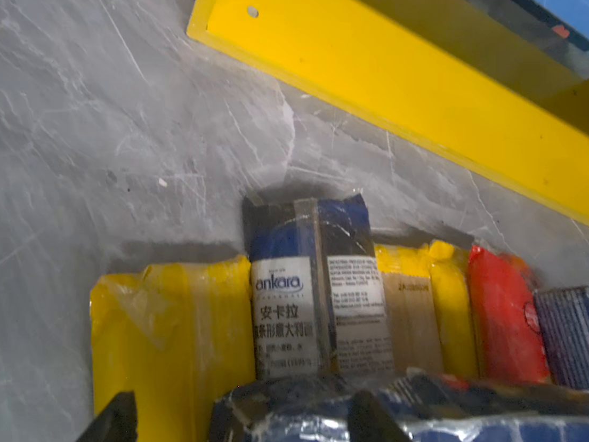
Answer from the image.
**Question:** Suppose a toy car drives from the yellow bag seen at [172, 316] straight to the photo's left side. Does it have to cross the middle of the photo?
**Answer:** No.

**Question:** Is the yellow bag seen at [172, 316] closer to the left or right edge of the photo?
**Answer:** Left.

